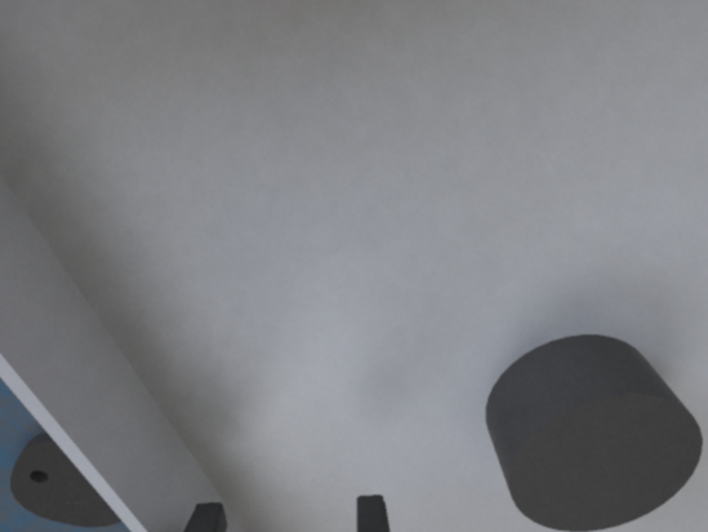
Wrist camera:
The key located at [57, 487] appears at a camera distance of 127 mm.
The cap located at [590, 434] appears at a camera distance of 101 mm.
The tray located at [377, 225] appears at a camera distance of 98 mm.
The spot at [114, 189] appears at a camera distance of 93 mm.
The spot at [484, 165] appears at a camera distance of 93 mm.
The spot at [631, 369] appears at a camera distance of 103 mm.
